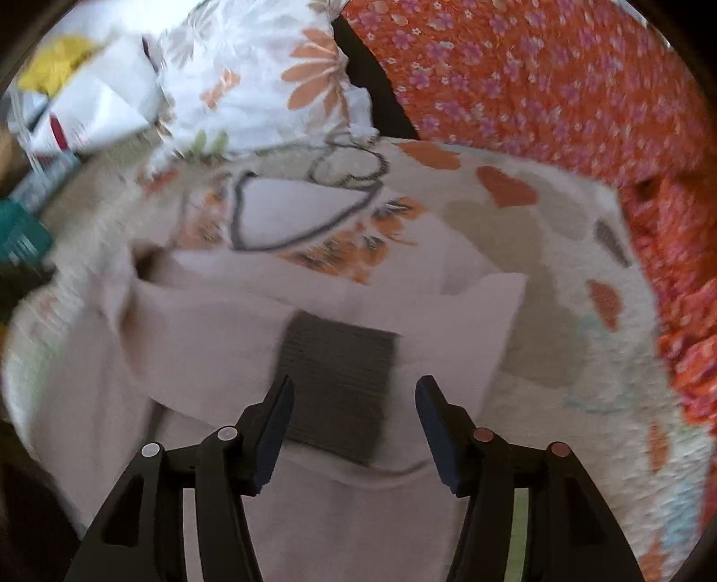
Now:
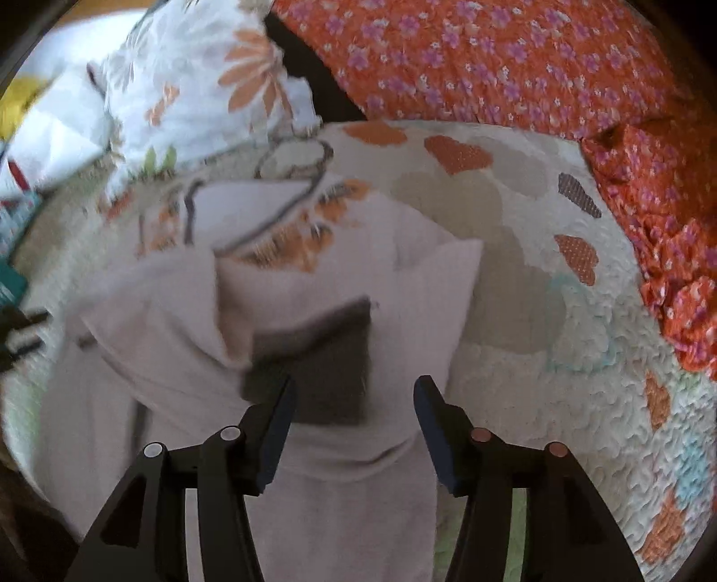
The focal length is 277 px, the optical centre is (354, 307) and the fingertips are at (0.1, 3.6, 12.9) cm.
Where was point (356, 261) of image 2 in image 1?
[408, 279]
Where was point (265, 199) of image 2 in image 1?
[317, 202]
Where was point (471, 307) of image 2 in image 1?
[510, 339]
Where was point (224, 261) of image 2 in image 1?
[272, 256]
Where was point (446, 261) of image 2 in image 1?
[490, 291]
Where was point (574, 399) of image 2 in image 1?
[585, 436]
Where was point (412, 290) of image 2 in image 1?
[456, 315]
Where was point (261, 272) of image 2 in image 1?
[313, 274]
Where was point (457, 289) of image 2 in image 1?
[499, 320]
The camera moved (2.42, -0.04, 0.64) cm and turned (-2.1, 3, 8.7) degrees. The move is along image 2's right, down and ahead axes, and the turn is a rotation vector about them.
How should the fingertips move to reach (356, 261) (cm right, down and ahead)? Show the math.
Same point in image 1: (408, 279)
Lens distortion: small
Without the rotation = (408, 279) rotated by (2.1, -3, -8.7) degrees = (388, 262)
Disparity in x = 388 - 356 = 32 px
Pixels from centre = 388 - 354 = 34 px
Depth = (focal length · move right - pixels from centre · move ahead) / disparity = (277 · 2.42 - 34 · 0.64) / 32 = (670.34 - 21.76) / 32 = 648.58 / 32 = 20.3 cm
Right of the camera = (x - centre x) · depth / focal length = (356 - 354) · 20.3 / 277 = 0.1 cm
Down from the camera = (y - centre y) · depth / focal length = (261 - 307) · 20.3 / 277 = -3.4 cm
From the fingertips = (right, down, depth) - fingertips = (0.1, -3.4, 20.3) - (0.1, 3.6, 12.9) = (0.0, -7.0, 7.4) cm
Between the fingers? no
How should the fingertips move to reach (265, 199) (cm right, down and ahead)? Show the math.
Same point in image 1: (317, 202)
Lens distortion: too large to triangulate
Estimated depth ≈ 25.6 cm
Right of the camera ≈ -9.1 cm
Down from the camera ≈ -11.1 cm
From the fingertips = (right, down, depth) - fingertips = (-9.1, -11.1, 25.6) - (0.1, 3.6, 12.9) = (-9.2, -14.7, 12.7) cm
Between the fingers? no
